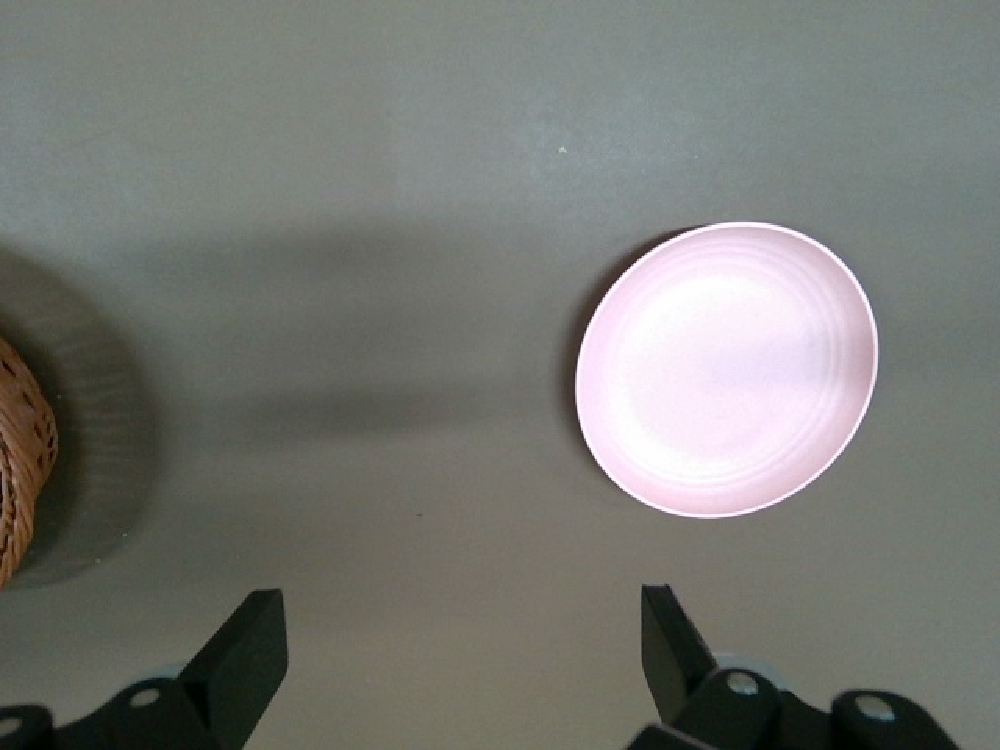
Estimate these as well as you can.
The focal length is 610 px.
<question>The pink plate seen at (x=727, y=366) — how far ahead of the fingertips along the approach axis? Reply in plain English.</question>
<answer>24.7 cm or so.</answer>
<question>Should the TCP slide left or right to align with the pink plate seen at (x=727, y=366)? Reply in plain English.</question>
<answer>Right.</answer>
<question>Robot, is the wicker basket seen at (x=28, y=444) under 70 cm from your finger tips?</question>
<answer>Yes</answer>
